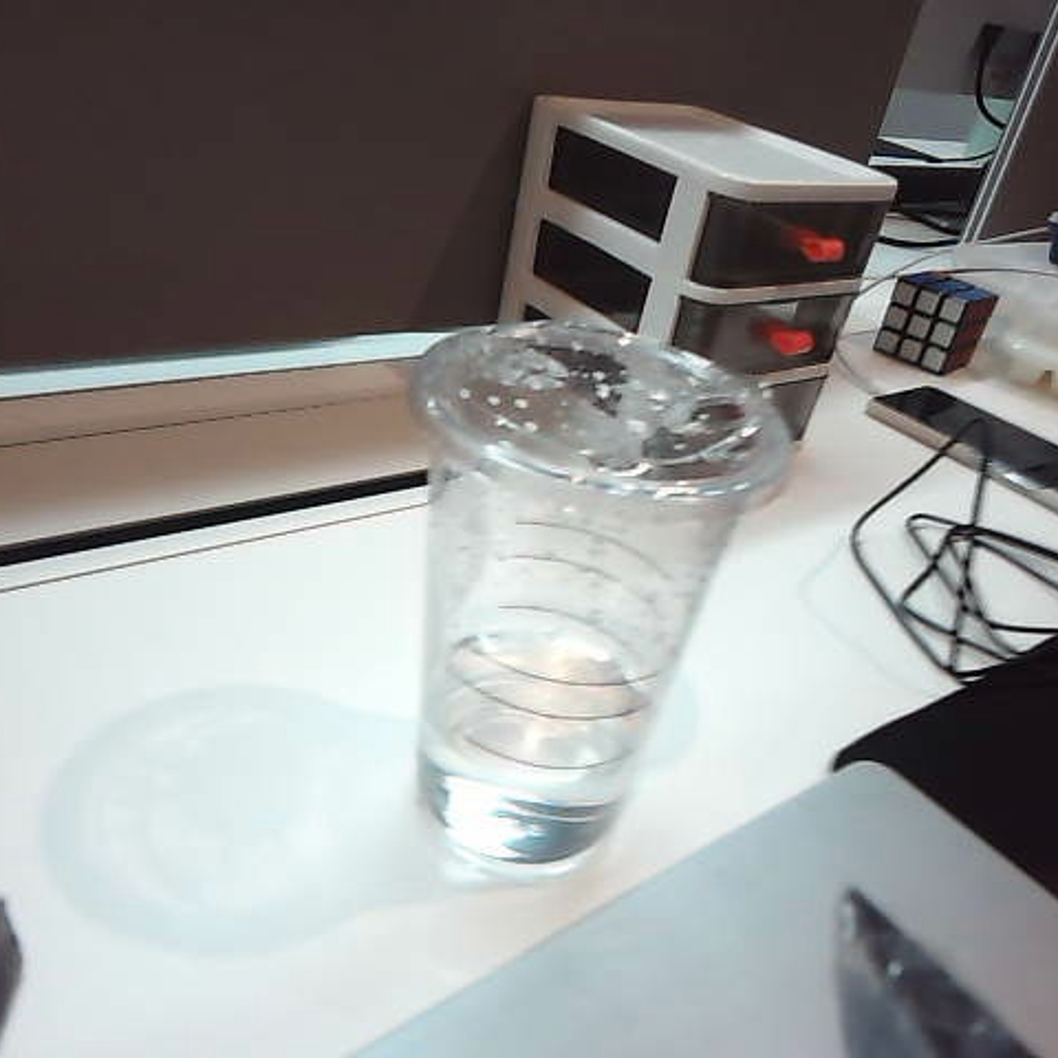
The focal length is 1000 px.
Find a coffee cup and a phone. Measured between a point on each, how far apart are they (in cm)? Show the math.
Coffee cup: pixel (583, 594), depth ≈ 23.4 cm
Phone: pixel (1010, 455), depth ≈ 61.9 cm
Gap across the image ≈ 29.5 cm
Depth gap = 61.9 - 23.4 = 38.5 cm
Straight-line distance = √(gap across the image² + depth gap²) = √(29.5² + 38.5²) = 48.5 cm
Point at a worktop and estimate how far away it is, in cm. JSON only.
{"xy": [58, 660], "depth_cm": 34.2}
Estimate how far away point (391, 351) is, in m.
0.62
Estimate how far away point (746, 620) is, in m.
0.43
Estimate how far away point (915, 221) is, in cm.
122.5
